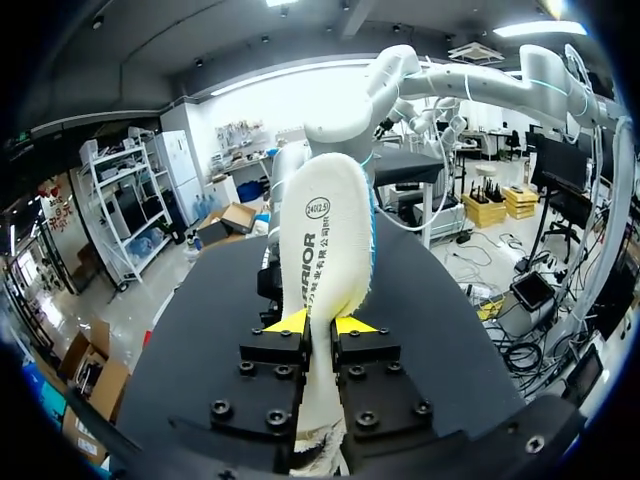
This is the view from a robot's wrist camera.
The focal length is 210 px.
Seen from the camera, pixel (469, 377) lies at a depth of 0.6 feet.
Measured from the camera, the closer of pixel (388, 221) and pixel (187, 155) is pixel (388, 221).
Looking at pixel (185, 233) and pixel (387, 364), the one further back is pixel (185, 233).
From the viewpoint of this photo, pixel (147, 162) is 7.6 feet away.
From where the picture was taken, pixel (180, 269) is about 7.0 feet away.
